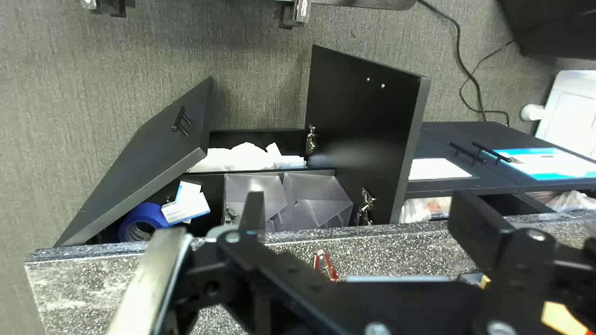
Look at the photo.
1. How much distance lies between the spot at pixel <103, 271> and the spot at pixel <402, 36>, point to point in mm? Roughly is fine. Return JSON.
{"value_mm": 1341}
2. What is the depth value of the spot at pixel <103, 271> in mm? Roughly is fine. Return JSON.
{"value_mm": 529}
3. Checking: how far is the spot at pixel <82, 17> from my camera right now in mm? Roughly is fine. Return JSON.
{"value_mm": 1113}
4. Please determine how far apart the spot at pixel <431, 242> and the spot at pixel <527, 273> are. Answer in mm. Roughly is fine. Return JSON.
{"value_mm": 591}
